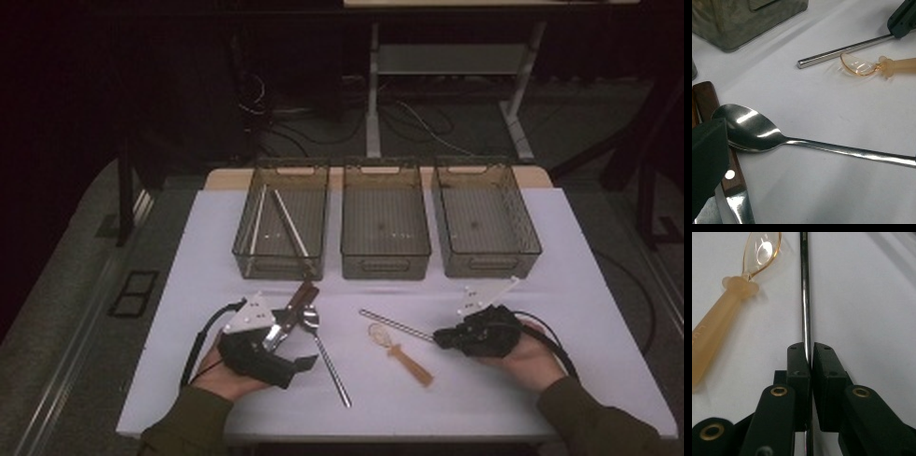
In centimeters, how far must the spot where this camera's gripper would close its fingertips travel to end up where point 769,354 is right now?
2.2

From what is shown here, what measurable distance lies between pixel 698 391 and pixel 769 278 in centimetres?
8.9

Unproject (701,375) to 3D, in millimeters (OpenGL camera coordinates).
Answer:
(-56, -17, -108)

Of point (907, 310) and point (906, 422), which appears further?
point (907, 310)

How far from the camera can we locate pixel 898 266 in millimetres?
148

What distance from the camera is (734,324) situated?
5.07 inches

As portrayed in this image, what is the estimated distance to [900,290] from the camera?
13.9 centimetres

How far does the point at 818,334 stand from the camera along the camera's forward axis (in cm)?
12.4

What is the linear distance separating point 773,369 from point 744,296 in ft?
0.18

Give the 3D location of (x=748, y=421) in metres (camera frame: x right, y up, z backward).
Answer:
(-0.018, -0.025, -0.064)

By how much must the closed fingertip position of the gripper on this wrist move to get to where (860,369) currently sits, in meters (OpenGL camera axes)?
(0.032, -0.008, -0.004)

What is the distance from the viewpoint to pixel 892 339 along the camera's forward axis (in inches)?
4.88

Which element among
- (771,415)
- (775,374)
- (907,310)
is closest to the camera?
(771,415)

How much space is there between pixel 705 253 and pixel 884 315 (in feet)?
0.47

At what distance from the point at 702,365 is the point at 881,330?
10.6cm

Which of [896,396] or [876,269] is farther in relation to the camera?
[876,269]

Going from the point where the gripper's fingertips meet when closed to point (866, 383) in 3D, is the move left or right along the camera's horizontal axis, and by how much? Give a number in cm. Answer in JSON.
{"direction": "right", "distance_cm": 3.4}

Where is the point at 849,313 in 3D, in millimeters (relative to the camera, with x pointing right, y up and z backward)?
(28, 19, -132)

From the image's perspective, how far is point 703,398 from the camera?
0.11 metres

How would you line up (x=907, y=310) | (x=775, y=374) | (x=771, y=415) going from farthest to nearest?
(x=907, y=310)
(x=775, y=374)
(x=771, y=415)

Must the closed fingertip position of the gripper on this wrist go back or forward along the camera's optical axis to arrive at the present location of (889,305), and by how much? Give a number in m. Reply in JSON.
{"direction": "forward", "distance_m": 0.022}

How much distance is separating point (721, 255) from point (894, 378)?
0.491 ft

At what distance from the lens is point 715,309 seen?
12.0 centimetres

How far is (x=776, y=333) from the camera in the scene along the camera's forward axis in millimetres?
126

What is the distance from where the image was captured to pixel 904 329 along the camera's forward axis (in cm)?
12.7

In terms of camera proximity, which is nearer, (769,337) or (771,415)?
(771,415)

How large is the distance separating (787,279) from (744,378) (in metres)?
0.07
